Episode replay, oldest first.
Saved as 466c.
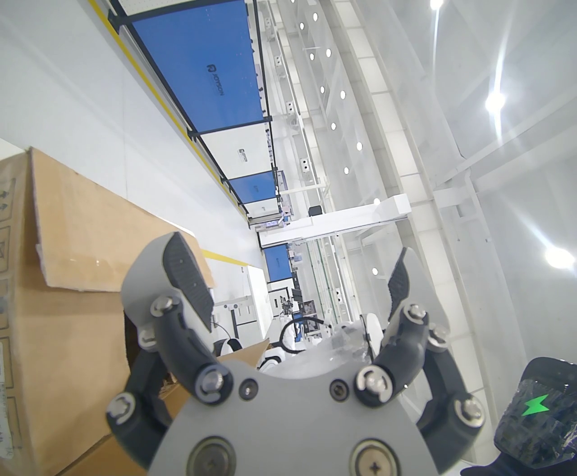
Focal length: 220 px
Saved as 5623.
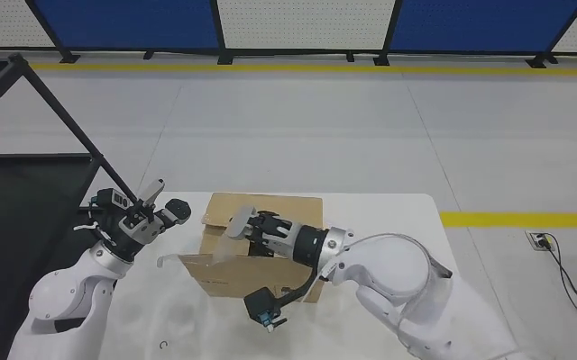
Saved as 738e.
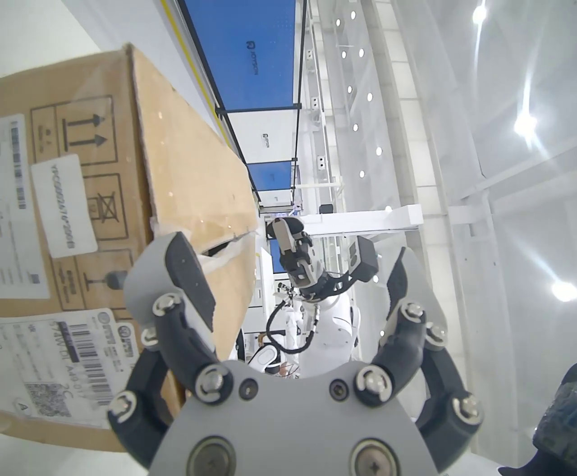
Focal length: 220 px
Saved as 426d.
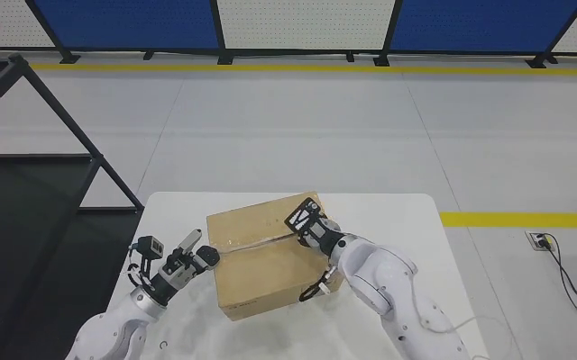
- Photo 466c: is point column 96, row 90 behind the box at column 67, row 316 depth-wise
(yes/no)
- Yes
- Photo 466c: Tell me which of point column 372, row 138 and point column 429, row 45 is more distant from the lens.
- I think point column 372, row 138.
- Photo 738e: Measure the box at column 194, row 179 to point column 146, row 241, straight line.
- Close to 0.07 metres.
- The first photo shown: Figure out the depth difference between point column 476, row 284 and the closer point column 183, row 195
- Around 2.24 metres deeper.
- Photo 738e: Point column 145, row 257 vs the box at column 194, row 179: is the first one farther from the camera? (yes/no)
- No
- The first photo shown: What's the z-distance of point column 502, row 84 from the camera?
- It's about 3.19 metres away.
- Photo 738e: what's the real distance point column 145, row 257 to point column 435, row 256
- Best guess: 6.00 metres.
